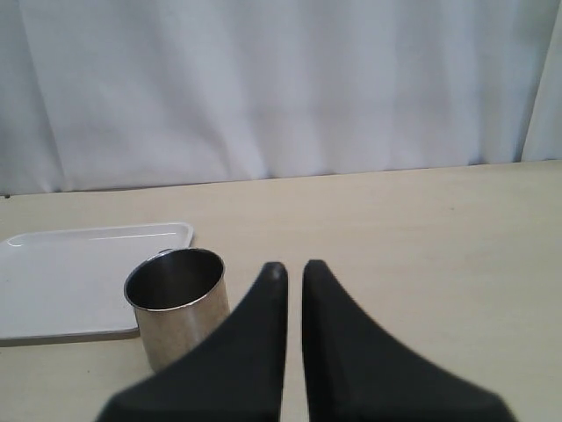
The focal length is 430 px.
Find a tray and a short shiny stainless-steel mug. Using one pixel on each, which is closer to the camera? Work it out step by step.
Tray: pixel (63, 277), depth ≈ 51.6 cm
Short shiny stainless-steel mug: pixel (176, 290), depth ≈ 40.9 cm
Comparison: 40.9 < 51.6
Answer: short shiny stainless-steel mug
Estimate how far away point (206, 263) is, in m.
0.392
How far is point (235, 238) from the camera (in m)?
0.561
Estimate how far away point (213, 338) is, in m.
0.077
